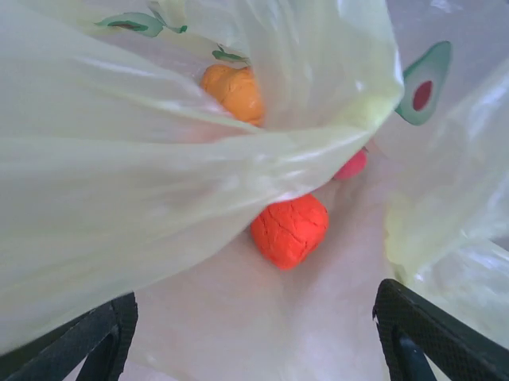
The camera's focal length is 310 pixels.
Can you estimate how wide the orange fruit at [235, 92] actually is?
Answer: Around 3.6 centimetres across.
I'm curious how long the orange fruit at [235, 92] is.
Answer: It comes to about 6.3 centimetres.
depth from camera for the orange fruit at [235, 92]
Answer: The camera is 25.2 centimetres from the orange fruit at [235, 92].
